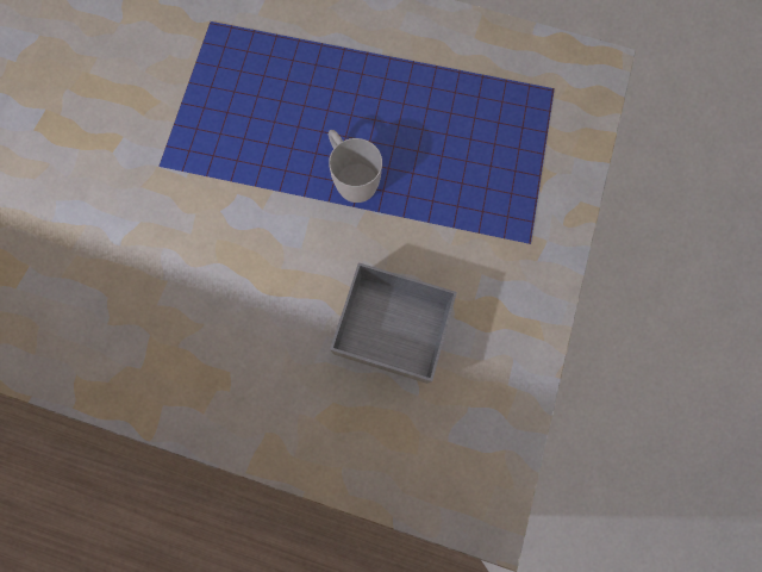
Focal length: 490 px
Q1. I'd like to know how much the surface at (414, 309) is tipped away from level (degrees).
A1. 0

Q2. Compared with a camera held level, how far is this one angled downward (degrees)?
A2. 76

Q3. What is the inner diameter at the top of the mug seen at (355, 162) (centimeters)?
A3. 7

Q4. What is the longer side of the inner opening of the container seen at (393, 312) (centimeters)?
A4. 13

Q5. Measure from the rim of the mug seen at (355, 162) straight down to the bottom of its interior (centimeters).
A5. 6

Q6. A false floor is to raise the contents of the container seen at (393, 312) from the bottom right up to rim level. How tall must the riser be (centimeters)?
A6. 6

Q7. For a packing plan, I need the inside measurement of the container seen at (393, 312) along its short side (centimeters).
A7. 12

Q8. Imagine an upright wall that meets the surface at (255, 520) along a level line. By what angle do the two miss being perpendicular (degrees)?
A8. 90

